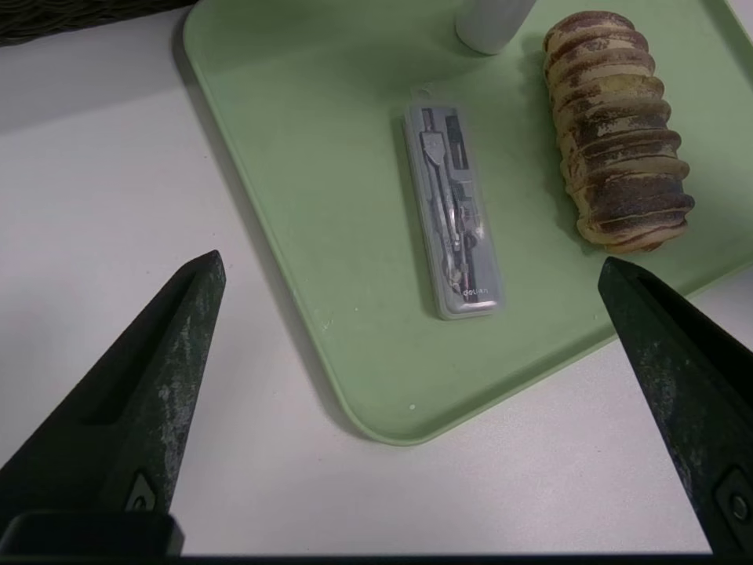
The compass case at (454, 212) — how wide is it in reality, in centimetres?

That'd be about 3.4 cm.

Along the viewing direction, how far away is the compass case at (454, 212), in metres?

I'd say 0.273 m.

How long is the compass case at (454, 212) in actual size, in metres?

I'd say 0.121 m.

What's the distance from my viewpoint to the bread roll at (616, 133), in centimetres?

About 27.8 cm from the camera.

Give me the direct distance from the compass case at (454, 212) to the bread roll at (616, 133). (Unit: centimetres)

About 10.1 cm.

